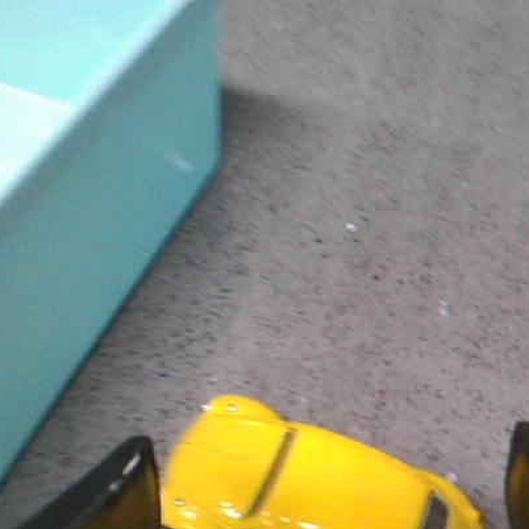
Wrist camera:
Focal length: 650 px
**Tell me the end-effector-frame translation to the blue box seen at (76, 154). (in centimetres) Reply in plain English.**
7.4 cm to the left, 4.5 cm up and 8.6 cm forward to reach the blue box.

